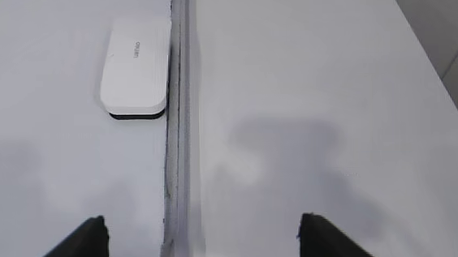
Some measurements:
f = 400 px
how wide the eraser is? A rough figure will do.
around 6 centimeters
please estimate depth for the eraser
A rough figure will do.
around 38 centimeters
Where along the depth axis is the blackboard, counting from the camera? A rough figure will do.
around 39 centimeters
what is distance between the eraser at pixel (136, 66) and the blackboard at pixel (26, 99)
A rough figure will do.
around 11 centimeters
